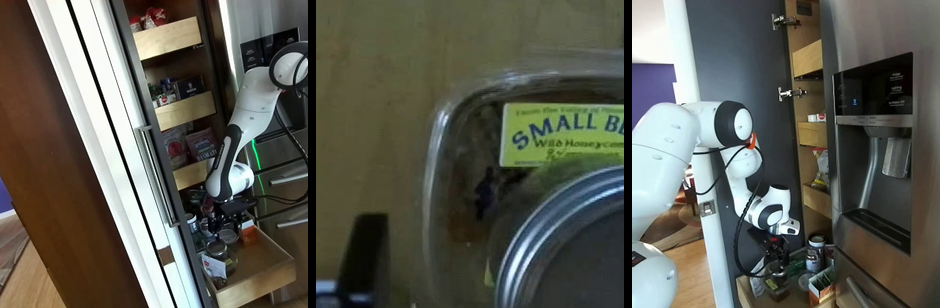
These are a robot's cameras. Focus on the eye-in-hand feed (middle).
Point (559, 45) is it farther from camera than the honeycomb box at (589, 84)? yes
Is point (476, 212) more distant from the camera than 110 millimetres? yes
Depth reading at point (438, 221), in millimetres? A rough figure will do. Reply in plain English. Estimated at 277 millimetres.
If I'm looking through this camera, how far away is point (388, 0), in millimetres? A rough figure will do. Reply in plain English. About 309 millimetres from the camera.
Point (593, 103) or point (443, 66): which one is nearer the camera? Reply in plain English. Point (593, 103), by the look of it.
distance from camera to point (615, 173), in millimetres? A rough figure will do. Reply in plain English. Estimated at 237 millimetres.
